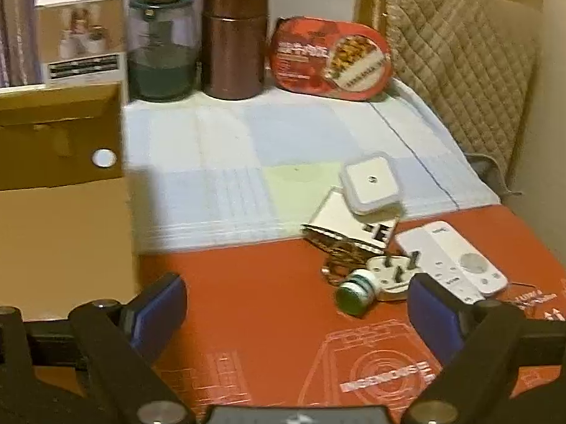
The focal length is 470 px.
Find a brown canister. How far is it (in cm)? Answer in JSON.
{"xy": [236, 0], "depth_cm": 67.3}
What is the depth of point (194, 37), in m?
0.70
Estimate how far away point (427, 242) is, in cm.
47.3
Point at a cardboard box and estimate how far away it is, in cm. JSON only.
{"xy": [80, 20], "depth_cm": 58.9}
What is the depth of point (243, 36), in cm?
70.5
